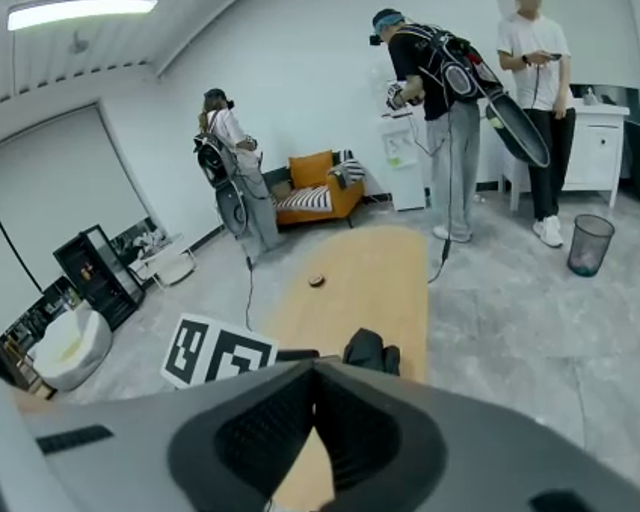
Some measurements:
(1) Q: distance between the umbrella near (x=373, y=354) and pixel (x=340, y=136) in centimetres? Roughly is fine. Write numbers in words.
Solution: Two hundred seventeen centimetres.
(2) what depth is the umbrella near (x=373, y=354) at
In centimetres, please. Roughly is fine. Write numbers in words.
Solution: Forty-three centimetres.
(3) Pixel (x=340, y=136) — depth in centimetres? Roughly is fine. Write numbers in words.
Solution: Two hundred ten centimetres.
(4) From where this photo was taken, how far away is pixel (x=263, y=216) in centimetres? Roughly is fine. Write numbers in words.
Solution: Two hundred three centimetres.
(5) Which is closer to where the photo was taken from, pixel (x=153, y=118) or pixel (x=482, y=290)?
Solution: Pixel (x=482, y=290).
